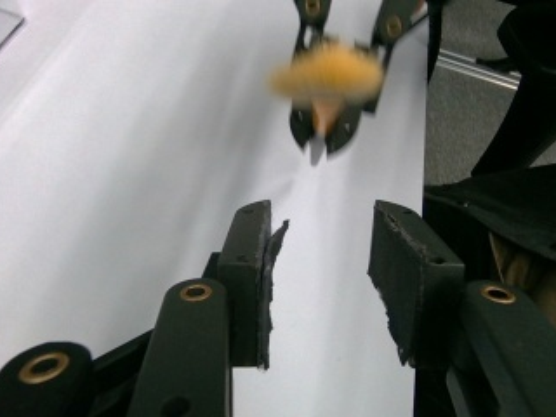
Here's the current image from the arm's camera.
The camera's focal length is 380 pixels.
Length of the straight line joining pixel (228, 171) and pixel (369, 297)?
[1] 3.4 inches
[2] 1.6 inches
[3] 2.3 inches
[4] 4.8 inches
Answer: 4
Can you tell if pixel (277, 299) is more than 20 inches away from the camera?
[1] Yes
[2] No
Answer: 2
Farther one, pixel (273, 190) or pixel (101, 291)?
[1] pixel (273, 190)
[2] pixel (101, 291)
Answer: 1
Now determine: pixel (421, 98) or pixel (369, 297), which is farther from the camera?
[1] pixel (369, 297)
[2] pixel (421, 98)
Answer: 2
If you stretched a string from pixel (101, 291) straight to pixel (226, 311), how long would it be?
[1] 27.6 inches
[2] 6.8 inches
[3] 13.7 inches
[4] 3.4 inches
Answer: 2
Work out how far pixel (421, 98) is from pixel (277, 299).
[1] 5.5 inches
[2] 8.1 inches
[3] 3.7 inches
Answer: 2
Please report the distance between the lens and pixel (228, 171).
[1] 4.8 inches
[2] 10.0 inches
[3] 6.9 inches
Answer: 2
